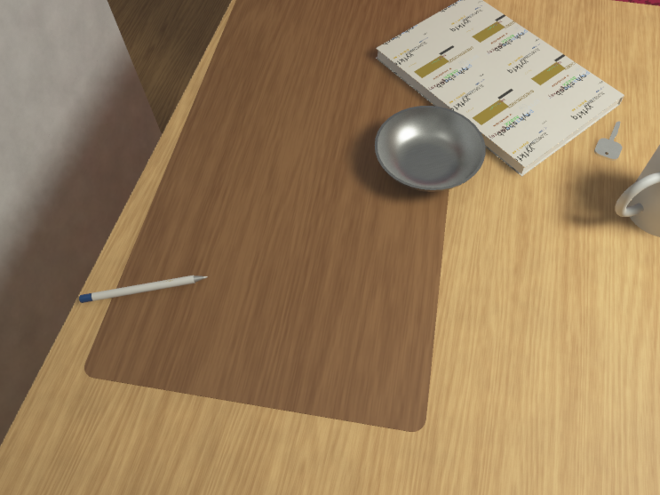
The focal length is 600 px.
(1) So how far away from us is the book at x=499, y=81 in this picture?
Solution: 710 millimeters
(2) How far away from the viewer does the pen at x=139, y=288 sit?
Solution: 591 millimeters
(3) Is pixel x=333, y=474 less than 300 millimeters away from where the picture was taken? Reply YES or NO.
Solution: NO
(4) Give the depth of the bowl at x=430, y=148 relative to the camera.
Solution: 675 millimeters
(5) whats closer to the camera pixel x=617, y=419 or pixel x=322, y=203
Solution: pixel x=617, y=419
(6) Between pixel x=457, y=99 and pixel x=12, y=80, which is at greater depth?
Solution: pixel x=12, y=80
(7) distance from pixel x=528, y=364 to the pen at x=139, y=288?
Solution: 379 millimeters
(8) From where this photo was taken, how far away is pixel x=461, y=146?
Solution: 667 millimeters
